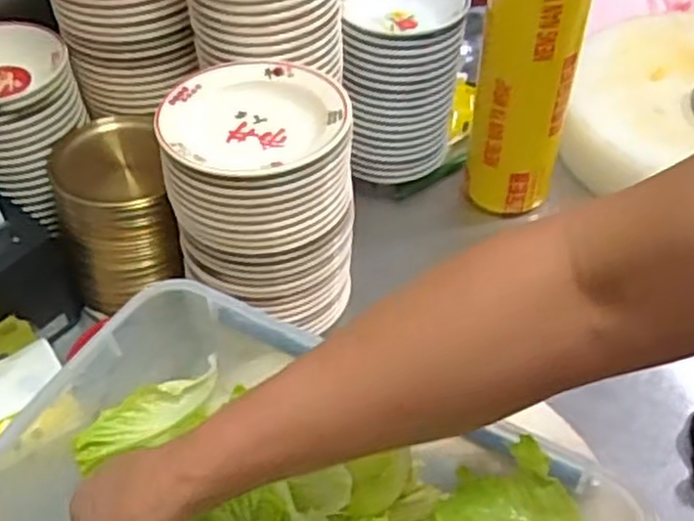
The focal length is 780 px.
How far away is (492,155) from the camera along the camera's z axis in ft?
2.559

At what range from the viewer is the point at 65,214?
0.684 metres

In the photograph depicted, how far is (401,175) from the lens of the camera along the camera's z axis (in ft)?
2.752

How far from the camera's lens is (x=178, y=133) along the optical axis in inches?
23.33

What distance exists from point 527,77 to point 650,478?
0.360 metres

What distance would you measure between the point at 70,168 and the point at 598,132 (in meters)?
0.530

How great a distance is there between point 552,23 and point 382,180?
250mm

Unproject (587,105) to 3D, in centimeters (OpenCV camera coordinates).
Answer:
(26.0, -16.8, 84.8)

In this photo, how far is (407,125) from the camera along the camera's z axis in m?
0.808

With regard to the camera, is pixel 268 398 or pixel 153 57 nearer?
pixel 268 398

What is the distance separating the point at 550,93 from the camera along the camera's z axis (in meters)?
0.731

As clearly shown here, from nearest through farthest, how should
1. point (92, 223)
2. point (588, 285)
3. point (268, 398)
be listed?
point (588, 285) < point (268, 398) < point (92, 223)

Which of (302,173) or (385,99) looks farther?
(385,99)

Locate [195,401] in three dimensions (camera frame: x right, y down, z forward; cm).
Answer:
(-10.5, 9.7, 53.7)

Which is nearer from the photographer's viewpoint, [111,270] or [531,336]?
[531,336]

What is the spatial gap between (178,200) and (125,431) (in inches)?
7.11

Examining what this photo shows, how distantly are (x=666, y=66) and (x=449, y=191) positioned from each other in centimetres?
28.7

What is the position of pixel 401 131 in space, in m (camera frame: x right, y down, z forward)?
(0.056, -0.134, 0.810)

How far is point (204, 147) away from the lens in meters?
0.591

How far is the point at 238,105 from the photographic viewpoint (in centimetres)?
62.5

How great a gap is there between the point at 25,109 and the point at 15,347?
0.208 m

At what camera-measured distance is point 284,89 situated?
632mm

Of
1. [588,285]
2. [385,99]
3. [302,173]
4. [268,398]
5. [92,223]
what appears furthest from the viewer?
[385,99]
